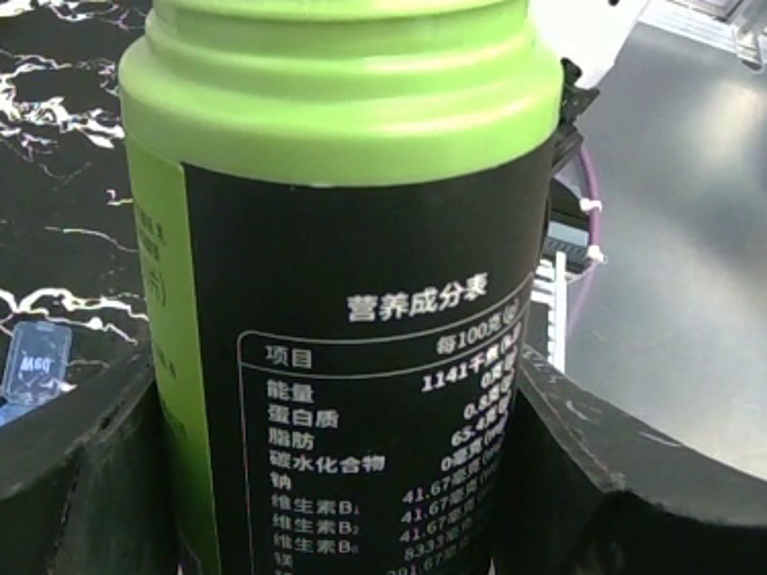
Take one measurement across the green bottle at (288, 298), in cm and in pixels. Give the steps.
Physical span ≈ 4.5 cm
Edges: (147, 309), (530, 281)
Span in the image = √((530 − 147)² + (309 − 281)²) = 384 px
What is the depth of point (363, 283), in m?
0.079
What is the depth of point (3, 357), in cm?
41.3
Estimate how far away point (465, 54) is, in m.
0.074
